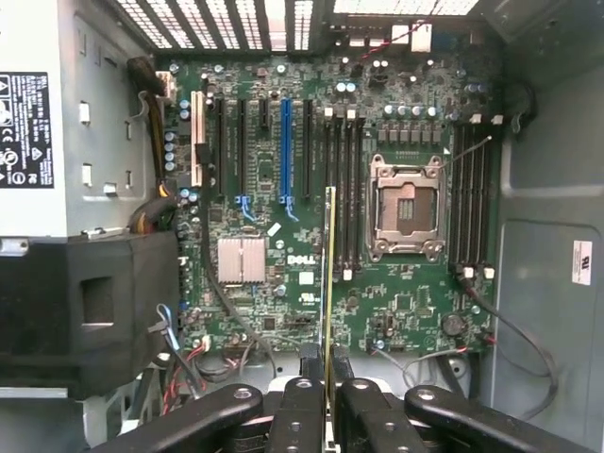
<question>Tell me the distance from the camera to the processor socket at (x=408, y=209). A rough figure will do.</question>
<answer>about 360 mm</answer>
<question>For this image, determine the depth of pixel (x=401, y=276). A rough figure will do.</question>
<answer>about 367 mm</answer>
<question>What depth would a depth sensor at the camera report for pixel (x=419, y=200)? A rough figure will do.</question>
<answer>about 358 mm</answer>
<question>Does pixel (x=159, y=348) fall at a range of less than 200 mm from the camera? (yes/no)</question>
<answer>no</answer>
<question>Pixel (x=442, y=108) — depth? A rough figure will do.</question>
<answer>about 354 mm</answer>
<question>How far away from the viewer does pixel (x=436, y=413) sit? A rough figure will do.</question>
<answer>about 94 mm</answer>
